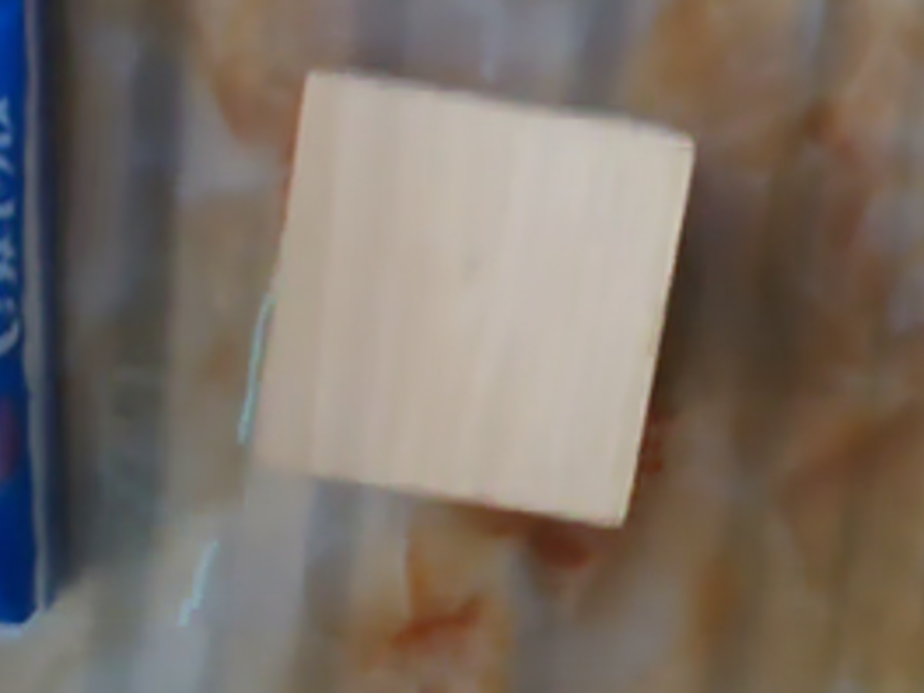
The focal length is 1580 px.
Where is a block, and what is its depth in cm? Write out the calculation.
Pixel: (484, 211)
Edges: (438, 493), (502, 103)
Apparent size = sqrt((502 - 438)^2 + (493 - 103)^2) = 395 px
Physical size ≈ 6.0 cm
Depth = focal length * physical size / apparent size = 1580 * 6.0 / 395 = 24.0 cm
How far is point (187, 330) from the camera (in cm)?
30.0
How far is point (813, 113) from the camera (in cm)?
29.2
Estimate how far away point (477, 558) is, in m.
0.305
